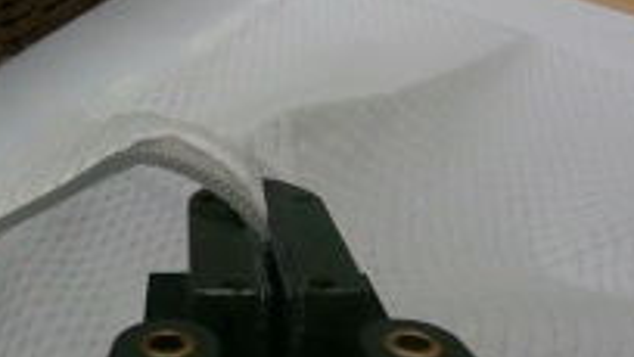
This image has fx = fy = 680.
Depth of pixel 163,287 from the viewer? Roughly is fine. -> Roughly 9 cm
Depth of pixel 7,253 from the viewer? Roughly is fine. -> Roughly 23 cm
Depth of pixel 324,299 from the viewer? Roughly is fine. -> Roughly 8 cm
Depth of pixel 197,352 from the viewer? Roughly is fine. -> Roughly 7 cm
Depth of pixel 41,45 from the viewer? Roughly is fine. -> Roughly 33 cm
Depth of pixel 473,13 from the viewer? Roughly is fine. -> Roughly 38 cm
